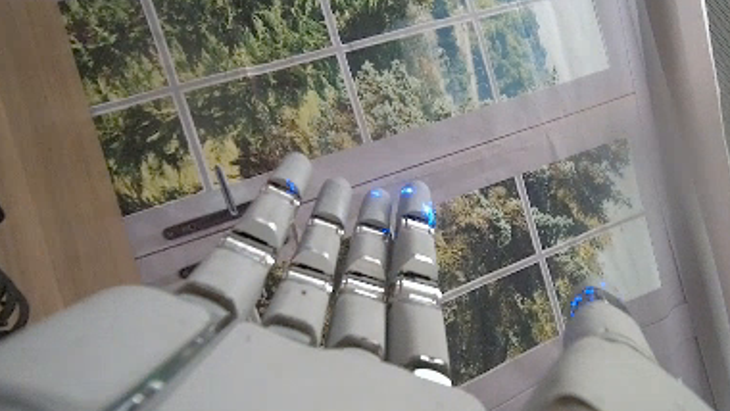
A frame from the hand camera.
From the surface at (606, 2) to the surface at (83, 235) it is 0.721 meters.
Seen from the camera, the surface at (606, 2) lies at a depth of 0.635 meters.
The distance separating the surface at (444, 121) and the surface at (4, 64) is roughly 0.435 meters.
The surface at (707, 258) appears at a camera distance of 0.622 meters.
